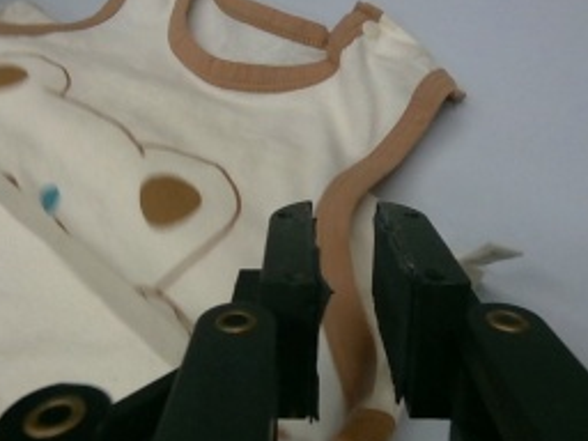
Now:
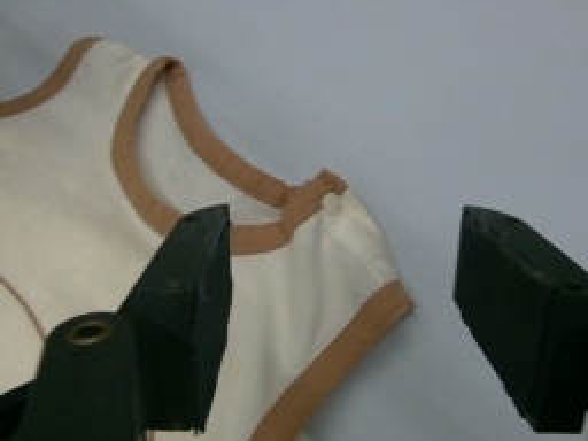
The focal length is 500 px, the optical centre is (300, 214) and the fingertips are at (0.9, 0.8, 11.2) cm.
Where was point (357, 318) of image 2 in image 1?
[411, 104]
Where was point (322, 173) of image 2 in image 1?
[358, 5]
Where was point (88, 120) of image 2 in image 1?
[146, 24]
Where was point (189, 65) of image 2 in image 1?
out of view
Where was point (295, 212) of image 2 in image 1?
[338, 40]
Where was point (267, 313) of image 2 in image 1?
[328, 122]
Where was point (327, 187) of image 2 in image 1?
[364, 15]
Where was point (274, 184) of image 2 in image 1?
[315, 28]
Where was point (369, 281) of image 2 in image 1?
[415, 73]
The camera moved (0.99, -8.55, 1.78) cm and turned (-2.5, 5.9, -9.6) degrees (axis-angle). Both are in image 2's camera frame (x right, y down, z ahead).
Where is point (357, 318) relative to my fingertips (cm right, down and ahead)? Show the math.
In image 1: (411, 104)
Lens distortion: small
Without the rotation = (411, 104) rotated by (2.5, -5.9, 9.6) degrees = (377, 99)
Parallax in y = 99 - 318 = -219 px
Pixels from centre = 99 - 214 = -115 px
Depth = (focal length * move down - pixels from centre * move ahead) / parallax = (500 * (-8.55) - (-115) * 1.78) / (-219) = (-4275 - (-204.7)) / (-219) = -4070.3 / (-219) = 18.6 cm
Right of the camera = (x - centre x) * depth / focal length = (357 - 300) * 18.6 / 500 = 2.1 cm
Down from the camera = (y - centre y) * depth / focal length = (318 - 214) * 18.6 / 500 = 3.9 cm
From the fingertips = (right, down, depth) - fingertips = (2.1, 3.9, 18.6) - (0.9, 0.8, 11.2) = (1.2, 3.1, 7.4) cm
Between the fingers? no
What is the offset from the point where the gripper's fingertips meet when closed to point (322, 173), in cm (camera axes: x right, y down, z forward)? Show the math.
In image 1: (358, 5)
Lens distortion: small
Without the rotation = (358, 5) rotated by (2.5, -5.9, 9.6) degrees = (343, -10)
Parallax in y = -10 - 173 = -183 px
Pixels from centre = -10 - 214 = -224 px
Depth = (focal length * move down - pixels from centre * move ahead) / parallax = (500 * (-8.55) - (-224) * 1.78) / (-183) = (-4275 - (-398.72)) / (-183) = -3876.28 / (-183) = 21.2 cm
Right of the camera = (x - centre x) * depth / focal length = (322 - 300) * 21.2 / 500 = 0.9 cm
Down from the camera = (y - centre y) * depth / focal length = (173 - 214) * 21.2 / 500 = -1.7 cm
From the fingertips = (right, down, depth) - fingertips = (0.9, -1.7, 21.2) - (0.9, 0.8, 11.2) = (0.0, -2.5, 10.0) cm
Between the fingers? no
